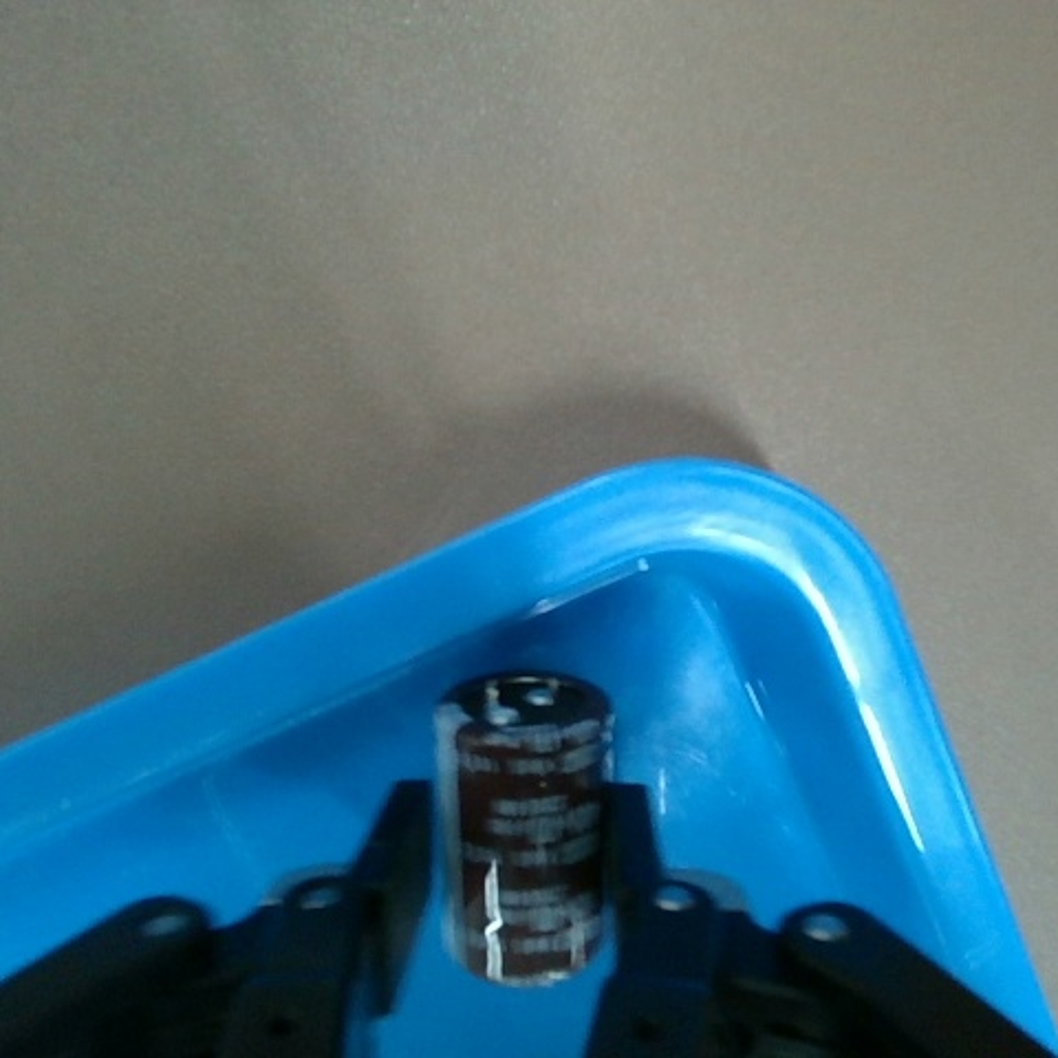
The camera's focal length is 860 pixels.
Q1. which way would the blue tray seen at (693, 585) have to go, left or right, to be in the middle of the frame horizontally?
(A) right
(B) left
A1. B

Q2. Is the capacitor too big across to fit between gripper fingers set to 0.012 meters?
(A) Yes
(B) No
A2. A

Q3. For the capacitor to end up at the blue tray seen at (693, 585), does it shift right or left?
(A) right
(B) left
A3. A

